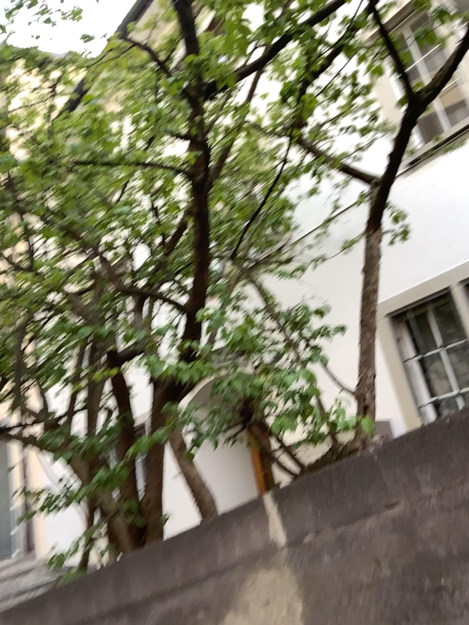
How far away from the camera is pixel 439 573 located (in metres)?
1.17

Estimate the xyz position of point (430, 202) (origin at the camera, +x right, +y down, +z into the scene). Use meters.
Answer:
(1.71, -0.95, 4.59)

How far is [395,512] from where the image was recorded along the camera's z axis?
126 centimetres

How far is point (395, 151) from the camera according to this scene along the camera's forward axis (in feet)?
5.96

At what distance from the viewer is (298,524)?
1.40 meters

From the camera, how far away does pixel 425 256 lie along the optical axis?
4570 millimetres

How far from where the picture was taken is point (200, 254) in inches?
81.4

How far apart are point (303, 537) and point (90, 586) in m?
0.90

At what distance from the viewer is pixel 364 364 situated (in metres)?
1.91

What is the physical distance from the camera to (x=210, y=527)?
156cm

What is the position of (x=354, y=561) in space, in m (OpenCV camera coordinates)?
(0.29, 0.62, 1.29)

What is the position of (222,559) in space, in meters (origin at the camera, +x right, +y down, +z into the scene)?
(-0.04, 0.72, 1.52)

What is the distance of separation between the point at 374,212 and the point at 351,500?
114cm

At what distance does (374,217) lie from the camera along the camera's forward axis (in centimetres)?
206

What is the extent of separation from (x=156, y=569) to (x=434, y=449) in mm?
970

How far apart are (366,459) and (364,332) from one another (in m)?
0.77

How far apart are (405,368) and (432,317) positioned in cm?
54
